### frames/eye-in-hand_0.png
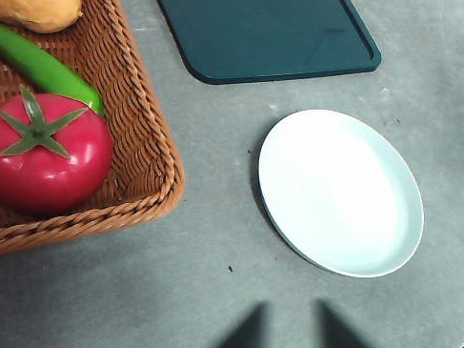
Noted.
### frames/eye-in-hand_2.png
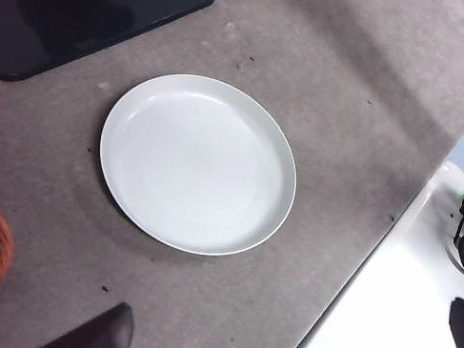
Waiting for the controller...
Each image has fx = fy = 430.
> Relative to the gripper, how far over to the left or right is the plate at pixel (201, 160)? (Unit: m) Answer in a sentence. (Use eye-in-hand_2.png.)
The arm's lateral step to align the jaws with the plate at pixel (201, 160) is 0.091 metres left.
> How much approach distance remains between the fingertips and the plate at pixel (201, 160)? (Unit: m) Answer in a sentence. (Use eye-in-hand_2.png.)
For the fingertips to be even with the plate at pixel (201, 160), the arm must advance 0.308 metres.
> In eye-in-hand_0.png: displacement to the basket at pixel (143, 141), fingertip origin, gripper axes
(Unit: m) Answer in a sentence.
The arm brings its fingertips to the basket at pixel (143, 141) by translating the gripper 0.112 metres left, 0.004 metres up and 0.215 metres forward.
